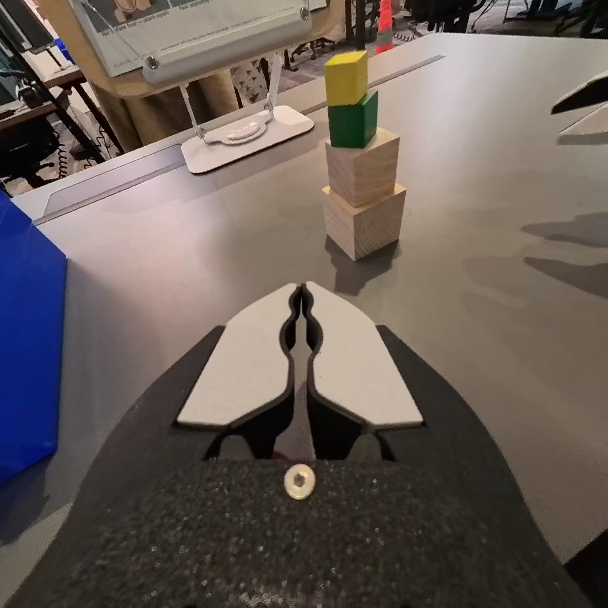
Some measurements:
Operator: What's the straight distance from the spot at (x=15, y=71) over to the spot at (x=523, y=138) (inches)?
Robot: Approx. 112.9 inches.
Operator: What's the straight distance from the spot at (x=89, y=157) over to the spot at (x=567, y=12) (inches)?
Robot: Approx. 192.5 inches.
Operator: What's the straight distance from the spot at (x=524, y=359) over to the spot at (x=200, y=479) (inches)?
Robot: Approx. 7.6 inches.
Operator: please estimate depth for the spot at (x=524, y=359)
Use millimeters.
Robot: Approx. 160 millimeters.
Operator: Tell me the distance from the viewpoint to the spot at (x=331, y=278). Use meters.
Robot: Approx. 0.229 meters.
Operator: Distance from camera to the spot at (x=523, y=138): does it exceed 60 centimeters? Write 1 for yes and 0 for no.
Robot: 0
